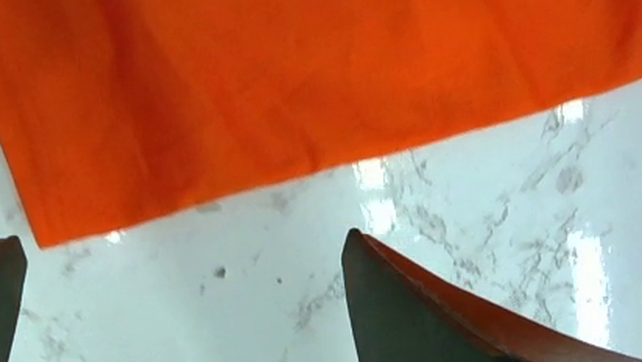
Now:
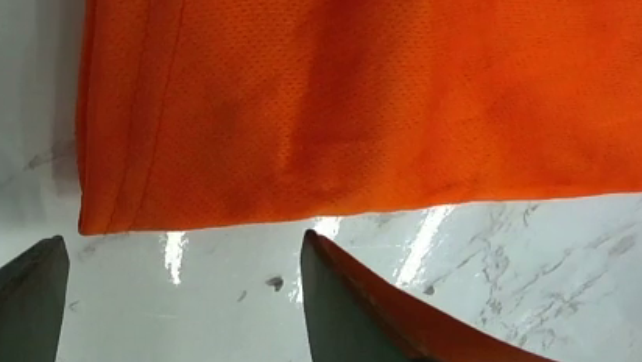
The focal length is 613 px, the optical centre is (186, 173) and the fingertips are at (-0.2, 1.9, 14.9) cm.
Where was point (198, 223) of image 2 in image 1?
[113, 227]
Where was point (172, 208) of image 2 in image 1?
[88, 218]
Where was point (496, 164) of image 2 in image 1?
[325, 134]
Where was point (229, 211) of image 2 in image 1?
[128, 214]
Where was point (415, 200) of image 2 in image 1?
[263, 176]
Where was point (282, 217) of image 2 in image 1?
[168, 211]
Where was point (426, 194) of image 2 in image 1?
[268, 171]
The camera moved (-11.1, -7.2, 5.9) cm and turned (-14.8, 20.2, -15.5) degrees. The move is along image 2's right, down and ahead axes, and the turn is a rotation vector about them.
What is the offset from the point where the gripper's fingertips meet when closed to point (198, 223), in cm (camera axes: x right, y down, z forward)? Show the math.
Match in image 1: (113, 227)
Lens distortion: small
Without the rotation = (113, 227) rotated by (14.8, -20.2, 15.5) degrees = (-119, 8)
Parallax in x = -119 - 198 = -317 px
Pixels from centre = -119 - 186 = -305 px
Depth = (focal length × move right - pixels from centre × move ahead) / parallax = (613 × (-11.1) - (-305) × 5.9) / (-317) = (-6804.3 - (-1799.5)) / (-317) = -5004.8 / (-317) = 15.8 cm
Right of the camera = (x - centre x) × depth / focal length = (198 - 186) × 15.8 / 613 = 0.3 cm
Down from the camera = (y - centre y) × depth / focal length = (223 - 173) × 15.8 / 613 = 1.3 cm
From the fingertips = (right, down, depth) - fingertips = (0.3, 1.3, 15.8) - (-0.2, 1.9, 14.9) = (0.5, -0.6, 0.9) cm
Is that point where the fingertips would close? maybe
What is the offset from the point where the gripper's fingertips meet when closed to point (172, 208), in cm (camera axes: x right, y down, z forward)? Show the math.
Match in image 1: (88, 218)
Lens distortion: small
Without the rotation = (88, 218) rotated by (14.8, -20.2, 15.5) degrees = (-148, -12)
Parallax in x = -148 - 172 = -320 px
Pixels from centre = -148 - 186 = -334 px
Depth = (focal length × move right - pixels from centre × move ahead) / parallax = (613 × (-11.1) - (-334) × 5.9) / (-320) = (-6804.3 - (-1970.6)) / (-320) = -4833.7 / (-320) = 15.1 cm
Right of the camera = (x - centre x) × depth / focal length = (172 - 186) × 15.1 / 613 = -0.3 cm
Down from the camera = (y - centre y) × depth / focal length = (208 - 173) × 15.1 / 613 = 0.9 cm
From the fingertips = (right, down, depth) - fingertips = (-0.3, 0.9, 15.1) - (-0.2, 1.9, 14.9) = (-0.1, -1.0, 0.2) cm
Is that point where the fingertips would close? maybe
